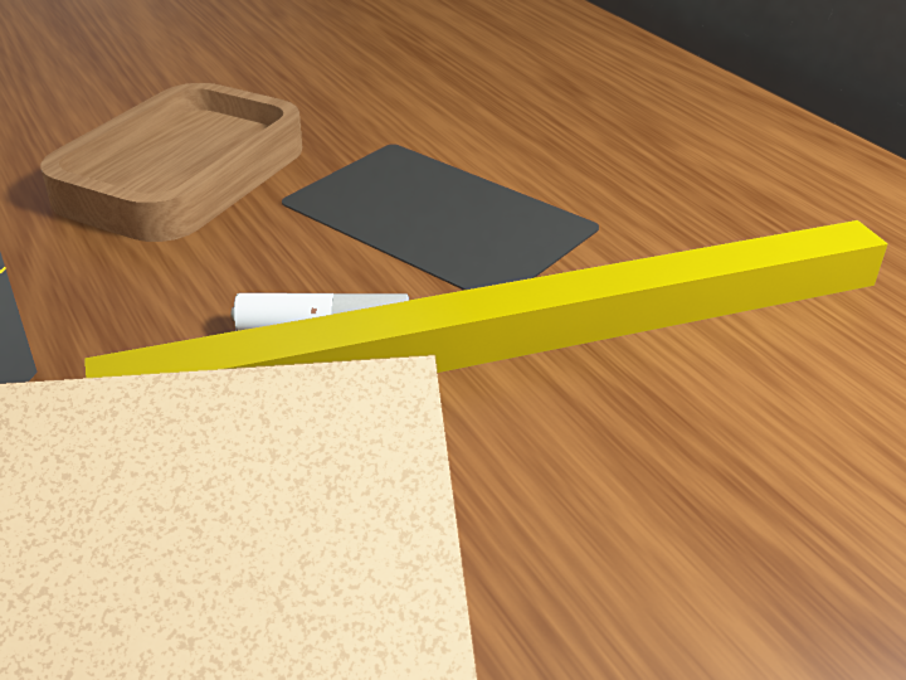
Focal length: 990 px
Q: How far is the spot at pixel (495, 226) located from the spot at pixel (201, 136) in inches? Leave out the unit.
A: 4
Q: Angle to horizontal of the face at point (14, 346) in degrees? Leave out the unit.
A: 90
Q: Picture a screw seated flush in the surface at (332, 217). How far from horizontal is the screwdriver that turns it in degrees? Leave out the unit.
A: 90
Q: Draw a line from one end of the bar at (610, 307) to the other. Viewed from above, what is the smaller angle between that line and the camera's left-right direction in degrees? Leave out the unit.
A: 19
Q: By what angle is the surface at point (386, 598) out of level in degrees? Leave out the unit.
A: 16
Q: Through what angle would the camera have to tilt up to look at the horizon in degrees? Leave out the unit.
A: 37
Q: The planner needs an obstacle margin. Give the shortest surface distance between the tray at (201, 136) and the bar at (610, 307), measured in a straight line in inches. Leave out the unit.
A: 3
